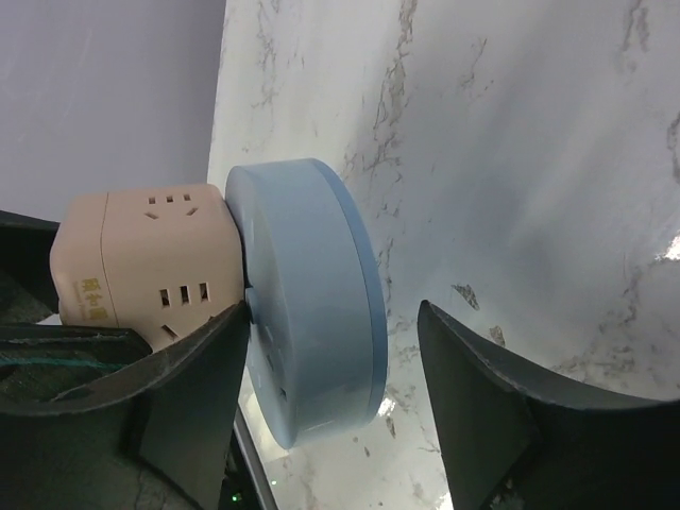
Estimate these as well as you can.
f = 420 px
Prompt: If a cursor that belongs on the blue disc sat on the cube near column 137, row 267 instead, which way would it be off, left or right?
Response: left

Prompt: If the image were rotated 90 degrees counterclockwise, would the cube near column 137, row 267 be below or above the blue disc?
Response: below

